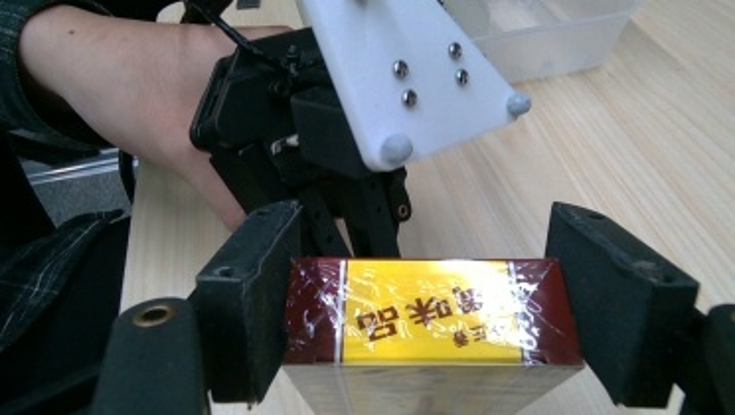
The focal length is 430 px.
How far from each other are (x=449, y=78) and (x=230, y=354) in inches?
3.61

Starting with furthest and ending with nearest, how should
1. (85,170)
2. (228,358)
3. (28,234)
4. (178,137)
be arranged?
(85,170) → (28,234) → (178,137) → (228,358)

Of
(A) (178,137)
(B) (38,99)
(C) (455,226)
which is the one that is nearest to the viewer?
(A) (178,137)

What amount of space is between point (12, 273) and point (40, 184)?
97.8 cm

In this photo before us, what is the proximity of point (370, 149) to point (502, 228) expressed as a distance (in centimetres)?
15.5

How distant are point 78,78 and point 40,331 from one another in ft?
0.645

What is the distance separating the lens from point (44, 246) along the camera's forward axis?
1.050 feet

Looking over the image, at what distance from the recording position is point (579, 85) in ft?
1.012

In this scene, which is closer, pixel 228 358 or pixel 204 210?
pixel 228 358

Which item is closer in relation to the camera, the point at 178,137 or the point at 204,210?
the point at 178,137

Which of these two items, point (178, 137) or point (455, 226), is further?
point (455, 226)

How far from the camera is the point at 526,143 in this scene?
0.277 meters

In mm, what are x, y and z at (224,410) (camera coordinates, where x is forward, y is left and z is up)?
(194, 63, -90)

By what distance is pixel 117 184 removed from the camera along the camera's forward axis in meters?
1.082

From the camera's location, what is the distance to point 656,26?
13.65 inches

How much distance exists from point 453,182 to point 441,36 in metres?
0.149

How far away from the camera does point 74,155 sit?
1115 millimetres

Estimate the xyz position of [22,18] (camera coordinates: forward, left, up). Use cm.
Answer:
(17.0, 13.5, 7.4)

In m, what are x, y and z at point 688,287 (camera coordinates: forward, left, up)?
(0.062, -0.047, -0.012)

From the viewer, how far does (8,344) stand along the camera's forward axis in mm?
274

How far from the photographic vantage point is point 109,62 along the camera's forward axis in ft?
0.538

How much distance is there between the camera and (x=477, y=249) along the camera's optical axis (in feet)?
0.765
